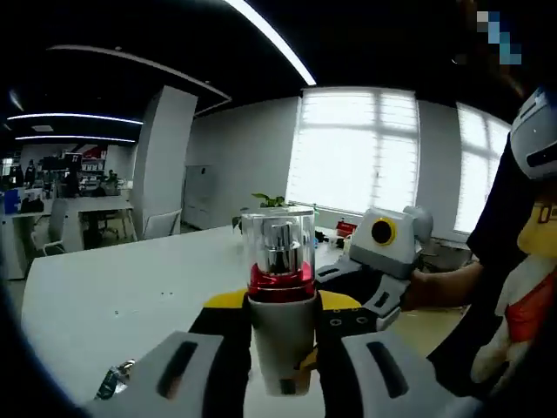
What's nearer the camera in this picture, the spot at (430,193) or the spot at (157,286)?
[A] the spot at (157,286)
[B] the spot at (430,193)
Answer:
A
What's the camera depth reading for the spot at (226,194)?
[A] 313 centimeters
[B] 577 centimeters
Answer:
A
Depth to the spot at (207,185), please.
[A] 331 centimeters
[B] 714 centimeters
Answer:
A
Find the real distance, not the image one, between the spot at (430,193) and the spot at (226,194).
[A] 639 centimeters
[B] 315 centimeters
Answer:
B
